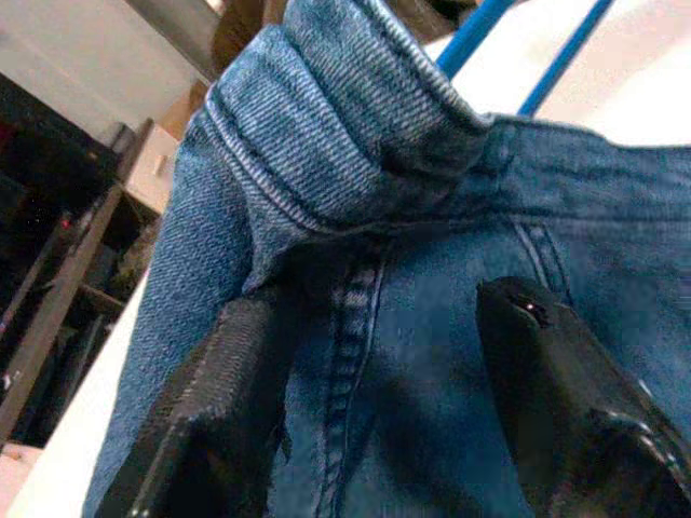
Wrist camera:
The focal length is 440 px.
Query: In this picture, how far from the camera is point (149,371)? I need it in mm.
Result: 96 mm.
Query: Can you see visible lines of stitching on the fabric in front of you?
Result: Yes, there are lines of stitching on the fabric.
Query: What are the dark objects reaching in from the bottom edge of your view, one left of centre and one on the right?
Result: Your gripper fingers
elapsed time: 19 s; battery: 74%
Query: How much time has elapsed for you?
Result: 19 seconds
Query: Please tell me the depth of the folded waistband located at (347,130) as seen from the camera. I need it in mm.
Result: 77 mm.
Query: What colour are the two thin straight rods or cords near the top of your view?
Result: Bright blue
